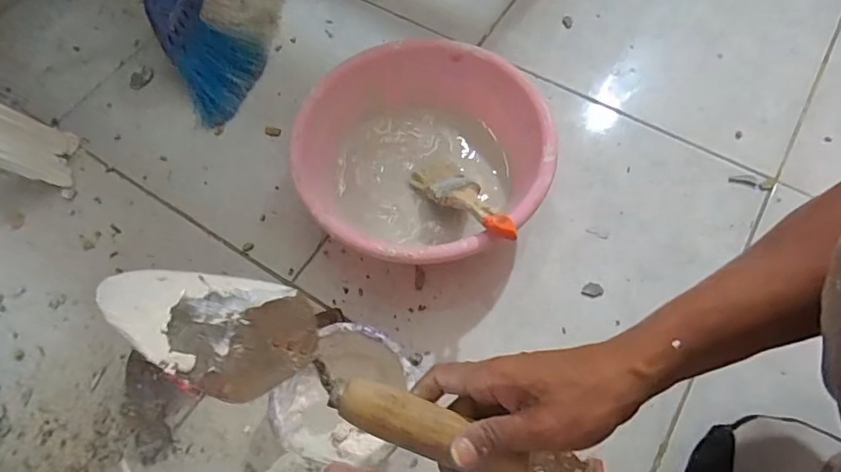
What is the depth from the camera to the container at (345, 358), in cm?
47.5
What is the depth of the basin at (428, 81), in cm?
56.7
